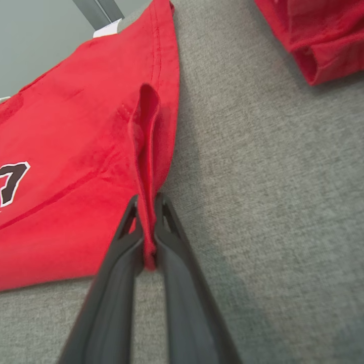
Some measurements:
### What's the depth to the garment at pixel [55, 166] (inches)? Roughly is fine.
6

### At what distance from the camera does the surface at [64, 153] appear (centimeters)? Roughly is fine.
16

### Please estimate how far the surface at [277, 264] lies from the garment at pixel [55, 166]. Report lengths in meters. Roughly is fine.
0.14

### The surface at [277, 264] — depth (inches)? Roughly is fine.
4

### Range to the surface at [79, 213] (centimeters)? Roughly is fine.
14

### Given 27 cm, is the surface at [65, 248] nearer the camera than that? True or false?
True.

